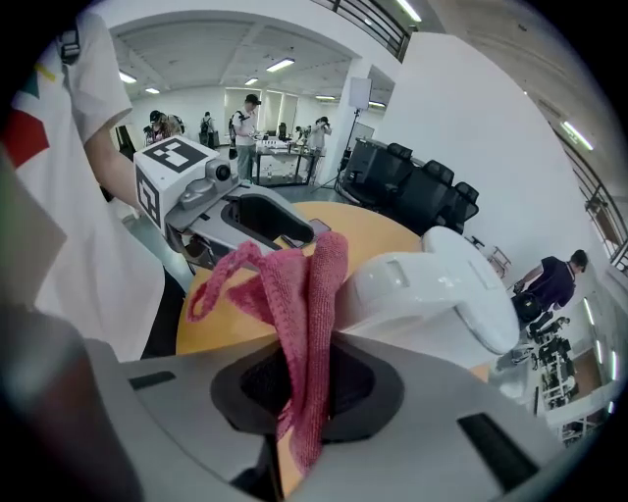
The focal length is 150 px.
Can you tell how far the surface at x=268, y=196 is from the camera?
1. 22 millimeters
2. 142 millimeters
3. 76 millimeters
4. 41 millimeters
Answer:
2. 142 millimeters
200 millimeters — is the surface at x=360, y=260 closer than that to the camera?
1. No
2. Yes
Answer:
1. No
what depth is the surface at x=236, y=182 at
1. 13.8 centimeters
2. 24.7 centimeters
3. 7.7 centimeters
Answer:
1. 13.8 centimeters
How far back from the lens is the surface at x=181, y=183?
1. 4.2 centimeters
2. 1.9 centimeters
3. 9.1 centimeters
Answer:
3. 9.1 centimeters
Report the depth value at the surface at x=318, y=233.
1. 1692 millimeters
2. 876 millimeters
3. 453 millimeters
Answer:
3. 453 millimeters
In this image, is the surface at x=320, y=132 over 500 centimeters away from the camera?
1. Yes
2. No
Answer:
2. No
